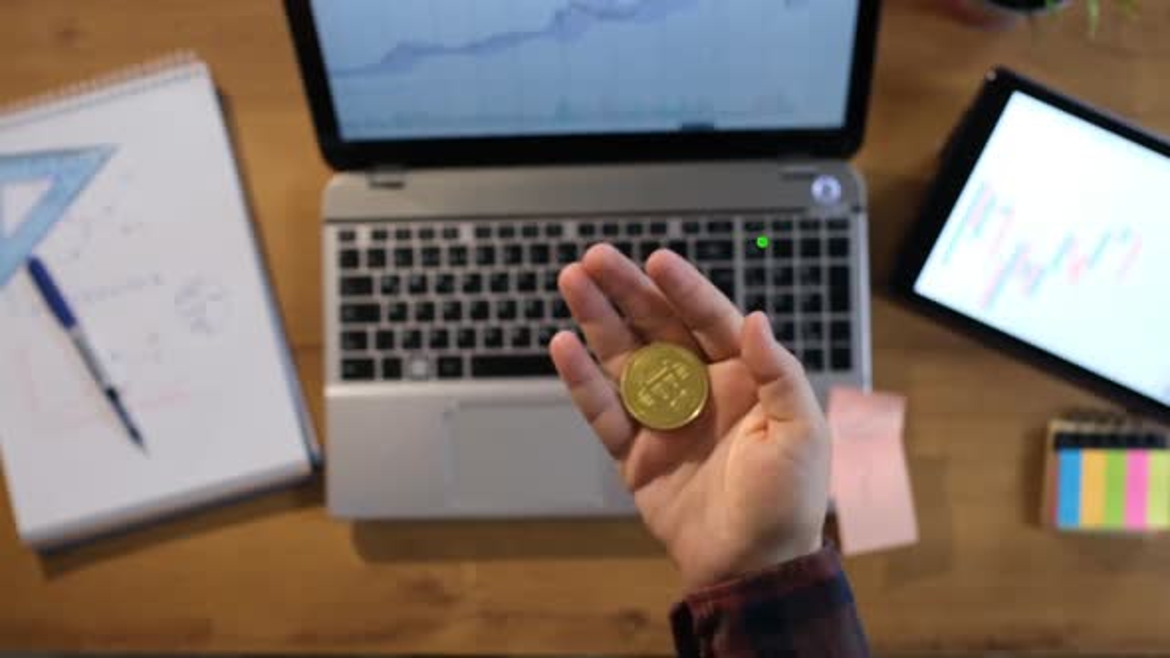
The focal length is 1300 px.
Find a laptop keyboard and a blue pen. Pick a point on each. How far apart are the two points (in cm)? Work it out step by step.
Laptop keyboard: pixel (524, 308), depth ≈ 76.4 cm
Blue pen: pixel (82, 343), depth ≈ 77.9 cm
Difference in the image plane ≈ 26.7 cm
Depth difference = 77.9 − 76.4 = 1.5 cm
Total distance = √(difference in the image plane² + depth difference²) = √(26.7² + 1.5²) = 26.7 cm
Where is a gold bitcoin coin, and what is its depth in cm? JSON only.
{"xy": [663, 387], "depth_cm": 68.5}
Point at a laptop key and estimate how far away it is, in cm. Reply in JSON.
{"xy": [512, 365], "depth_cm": 76.2}
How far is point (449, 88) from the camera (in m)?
0.74
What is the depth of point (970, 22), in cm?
78.9
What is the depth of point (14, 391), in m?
0.78
